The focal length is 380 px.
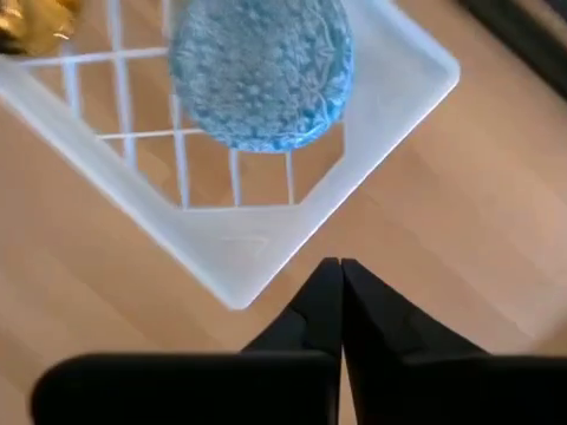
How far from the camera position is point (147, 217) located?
177 millimetres

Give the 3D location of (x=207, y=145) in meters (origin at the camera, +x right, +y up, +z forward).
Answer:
(-0.064, 0.056, 0.328)

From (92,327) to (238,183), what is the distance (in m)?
0.202

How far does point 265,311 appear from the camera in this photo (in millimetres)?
343

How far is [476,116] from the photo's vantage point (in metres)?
0.287

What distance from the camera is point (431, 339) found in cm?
6.2

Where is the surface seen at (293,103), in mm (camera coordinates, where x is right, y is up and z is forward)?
(3, 36, 126)

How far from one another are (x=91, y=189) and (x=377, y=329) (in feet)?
1.130

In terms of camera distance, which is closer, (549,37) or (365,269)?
(365,269)

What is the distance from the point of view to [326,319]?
6.9 centimetres

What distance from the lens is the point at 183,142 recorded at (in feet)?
1.087

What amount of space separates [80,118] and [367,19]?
136 millimetres

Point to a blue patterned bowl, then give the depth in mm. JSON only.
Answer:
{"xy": [262, 64], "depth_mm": 125}

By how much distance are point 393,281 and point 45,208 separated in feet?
1.050

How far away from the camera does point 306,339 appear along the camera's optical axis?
0.062m

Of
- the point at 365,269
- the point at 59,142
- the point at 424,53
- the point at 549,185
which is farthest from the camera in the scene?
the point at 549,185

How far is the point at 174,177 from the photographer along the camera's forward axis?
0.337 metres

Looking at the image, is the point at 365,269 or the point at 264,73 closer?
the point at 365,269
